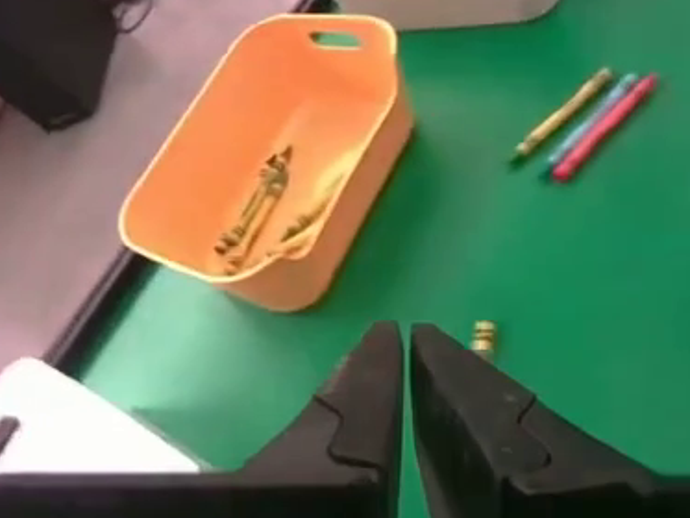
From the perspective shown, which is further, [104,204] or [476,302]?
[104,204]

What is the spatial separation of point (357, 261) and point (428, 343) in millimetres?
308

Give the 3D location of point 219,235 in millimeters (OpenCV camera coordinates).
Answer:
(-97, -18, 463)

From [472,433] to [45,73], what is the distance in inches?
97.22

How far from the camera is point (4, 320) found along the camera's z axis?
2.00 metres

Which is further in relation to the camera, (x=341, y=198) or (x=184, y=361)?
(x=184, y=361)

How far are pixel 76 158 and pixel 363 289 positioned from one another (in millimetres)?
2191

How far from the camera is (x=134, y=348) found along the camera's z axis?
1.508ft

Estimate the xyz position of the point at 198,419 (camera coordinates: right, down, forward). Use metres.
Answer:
(-0.097, 0.106, 0.401)

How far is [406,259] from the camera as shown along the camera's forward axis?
0.39m

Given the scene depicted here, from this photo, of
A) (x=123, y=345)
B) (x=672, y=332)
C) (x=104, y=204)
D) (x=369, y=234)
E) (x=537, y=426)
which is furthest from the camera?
(x=104, y=204)

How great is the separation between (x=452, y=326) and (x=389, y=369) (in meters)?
0.28

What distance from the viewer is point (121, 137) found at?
220.6cm

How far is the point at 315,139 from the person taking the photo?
47.2 cm

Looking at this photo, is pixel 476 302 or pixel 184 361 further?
pixel 184 361

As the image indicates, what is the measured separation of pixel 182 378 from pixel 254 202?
0.14 metres

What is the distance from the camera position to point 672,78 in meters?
0.36

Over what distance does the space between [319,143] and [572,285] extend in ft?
0.74

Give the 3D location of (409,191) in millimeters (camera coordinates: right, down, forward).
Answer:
(45, -47, 412)

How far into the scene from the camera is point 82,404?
37.8 cm

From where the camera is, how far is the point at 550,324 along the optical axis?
1.073 feet

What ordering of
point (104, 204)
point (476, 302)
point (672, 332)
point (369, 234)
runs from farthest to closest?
point (104, 204)
point (369, 234)
point (476, 302)
point (672, 332)

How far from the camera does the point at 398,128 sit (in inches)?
15.94
